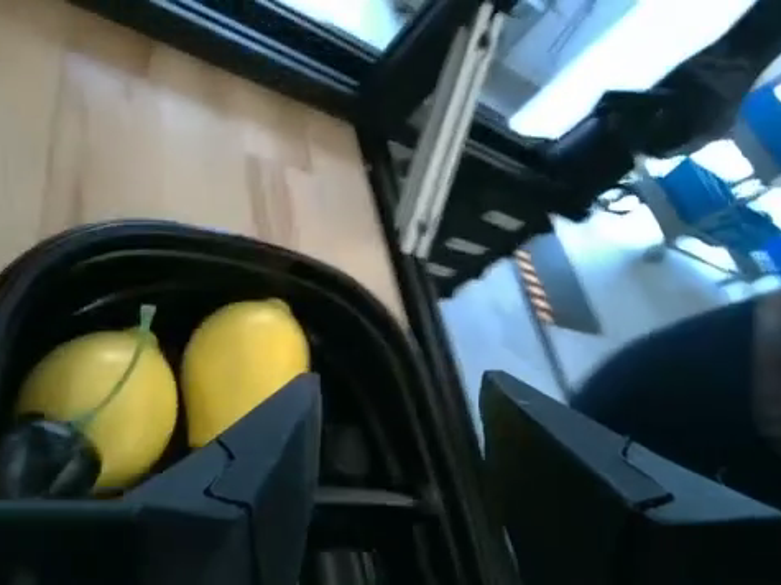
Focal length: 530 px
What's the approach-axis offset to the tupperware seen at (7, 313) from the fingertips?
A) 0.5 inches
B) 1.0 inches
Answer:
B
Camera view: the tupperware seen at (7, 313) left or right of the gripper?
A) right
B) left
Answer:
B
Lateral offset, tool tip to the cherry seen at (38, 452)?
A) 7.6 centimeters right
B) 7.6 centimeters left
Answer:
B
